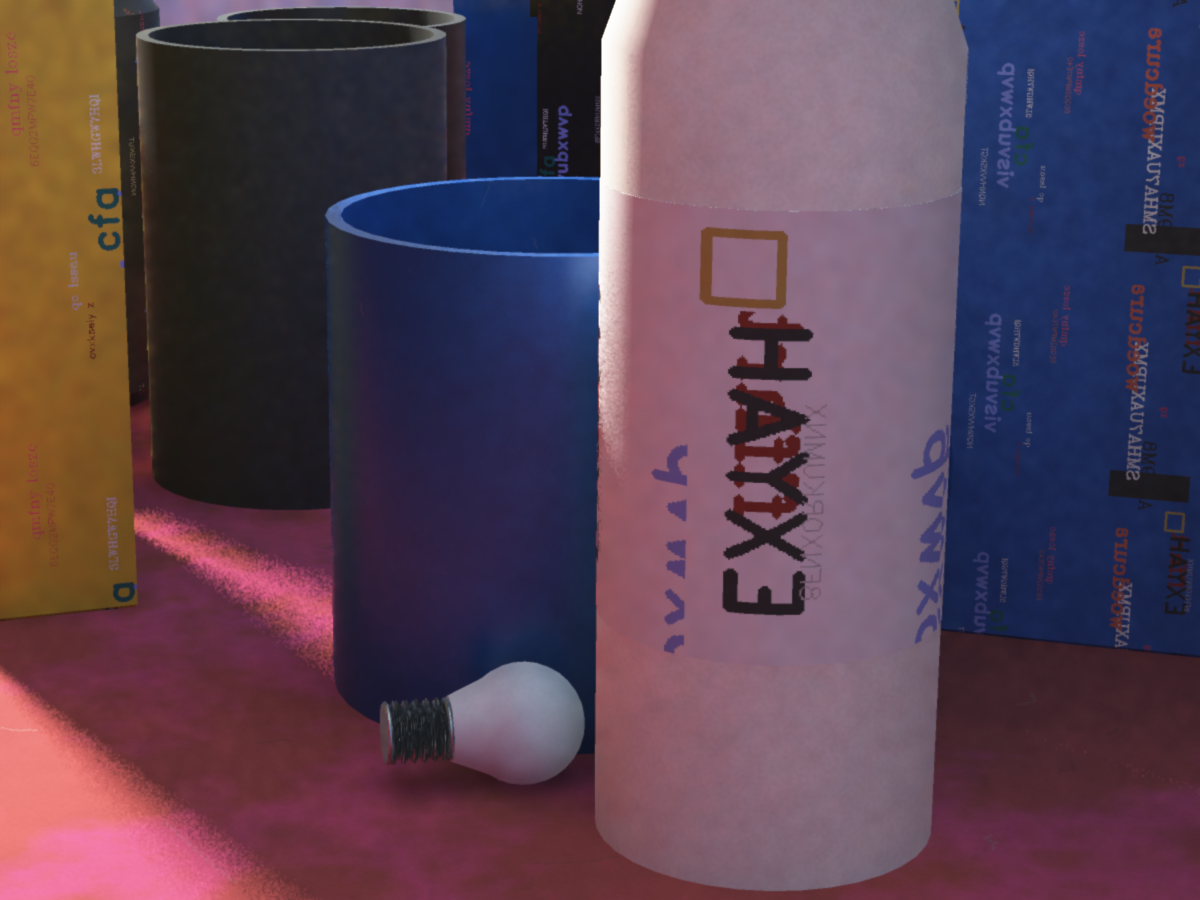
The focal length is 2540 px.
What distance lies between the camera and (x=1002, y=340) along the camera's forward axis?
0.53 meters

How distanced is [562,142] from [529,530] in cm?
30.1

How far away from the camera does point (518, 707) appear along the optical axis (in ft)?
1.50

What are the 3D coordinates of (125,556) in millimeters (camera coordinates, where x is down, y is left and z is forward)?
(23, 105, 559)

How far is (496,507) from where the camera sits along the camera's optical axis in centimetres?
47.1

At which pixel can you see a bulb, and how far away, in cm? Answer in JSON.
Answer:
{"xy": [492, 725], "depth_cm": 45.7}

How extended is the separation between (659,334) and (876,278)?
1.41 inches

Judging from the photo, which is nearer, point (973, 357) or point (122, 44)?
point (973, 357)

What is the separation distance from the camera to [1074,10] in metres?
0.51

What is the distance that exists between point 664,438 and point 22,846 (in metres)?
0.13

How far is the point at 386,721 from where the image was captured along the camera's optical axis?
1.501 ft

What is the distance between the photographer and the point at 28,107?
52.8 cm

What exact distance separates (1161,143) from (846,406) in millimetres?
143

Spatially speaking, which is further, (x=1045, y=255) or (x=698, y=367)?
(x=1045, y=255)

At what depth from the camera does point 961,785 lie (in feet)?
1.54

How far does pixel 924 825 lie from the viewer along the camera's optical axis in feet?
1.45

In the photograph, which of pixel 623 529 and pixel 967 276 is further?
pixel 967 276

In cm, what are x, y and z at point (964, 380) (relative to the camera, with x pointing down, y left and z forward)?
(-1.5, -7.7, 53.7)
